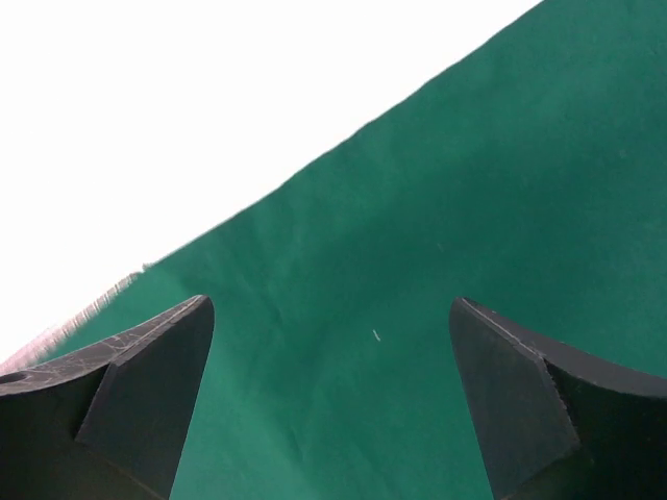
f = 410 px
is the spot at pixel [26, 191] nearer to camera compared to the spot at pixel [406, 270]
Nope
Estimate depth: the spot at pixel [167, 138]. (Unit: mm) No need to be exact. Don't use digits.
Two hundred eighty-six millimetres
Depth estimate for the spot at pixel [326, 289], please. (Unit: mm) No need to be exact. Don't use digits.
Two hundred sixty-four millimetres
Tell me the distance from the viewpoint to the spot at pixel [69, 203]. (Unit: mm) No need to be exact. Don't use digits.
Three hundred seven millimetres
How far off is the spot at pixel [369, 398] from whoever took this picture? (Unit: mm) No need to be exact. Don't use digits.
Two hundred sixty-two millimetres
